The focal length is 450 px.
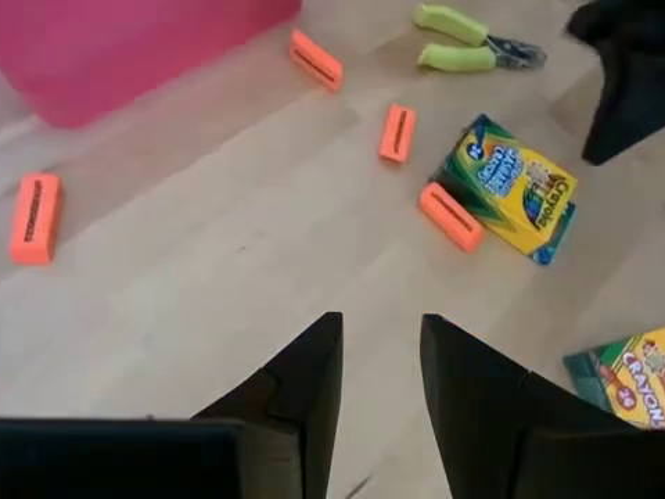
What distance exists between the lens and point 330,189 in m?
0.345

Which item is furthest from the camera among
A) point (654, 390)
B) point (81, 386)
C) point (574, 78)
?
point (574, 78)

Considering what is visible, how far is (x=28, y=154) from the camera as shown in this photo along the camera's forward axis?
305 millimetres

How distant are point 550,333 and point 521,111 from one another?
0.689 ft

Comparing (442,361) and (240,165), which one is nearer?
(442,361)

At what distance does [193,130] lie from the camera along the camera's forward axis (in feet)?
1.110

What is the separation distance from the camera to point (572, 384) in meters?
0.329

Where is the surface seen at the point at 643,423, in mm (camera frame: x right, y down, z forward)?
(212, 119, 299)

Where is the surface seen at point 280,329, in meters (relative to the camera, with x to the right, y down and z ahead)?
(-0.034, 0.053, 0.298)

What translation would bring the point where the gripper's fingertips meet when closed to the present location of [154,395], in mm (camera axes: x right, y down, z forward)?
(-118, 67, 159)

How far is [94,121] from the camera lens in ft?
1.065

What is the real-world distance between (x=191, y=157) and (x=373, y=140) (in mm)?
144

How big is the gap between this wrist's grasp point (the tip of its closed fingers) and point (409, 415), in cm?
21.0

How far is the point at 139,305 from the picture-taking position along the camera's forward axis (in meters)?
0.285

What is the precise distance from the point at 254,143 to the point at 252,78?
0.063 meters

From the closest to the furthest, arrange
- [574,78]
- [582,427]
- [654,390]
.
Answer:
[582,427] → [654,390] → [574,78]

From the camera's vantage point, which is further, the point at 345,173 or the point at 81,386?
the point at 345,173

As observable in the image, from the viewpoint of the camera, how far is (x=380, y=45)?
0.412m

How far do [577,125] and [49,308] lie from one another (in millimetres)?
464

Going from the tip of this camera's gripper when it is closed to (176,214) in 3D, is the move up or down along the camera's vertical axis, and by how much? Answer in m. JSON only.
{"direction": "up", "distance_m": 0.045}

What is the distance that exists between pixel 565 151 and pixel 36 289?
437 millimetres

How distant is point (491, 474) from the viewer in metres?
0.067

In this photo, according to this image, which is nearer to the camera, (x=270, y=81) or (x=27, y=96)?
(x=27, y=96)

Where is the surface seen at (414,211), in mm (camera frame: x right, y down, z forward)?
(65, -30, 354)

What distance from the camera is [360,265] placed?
1.075 feet

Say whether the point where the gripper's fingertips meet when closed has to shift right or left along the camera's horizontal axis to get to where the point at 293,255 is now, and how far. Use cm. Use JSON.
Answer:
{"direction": "left", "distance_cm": 3.9}

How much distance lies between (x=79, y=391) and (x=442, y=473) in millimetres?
229
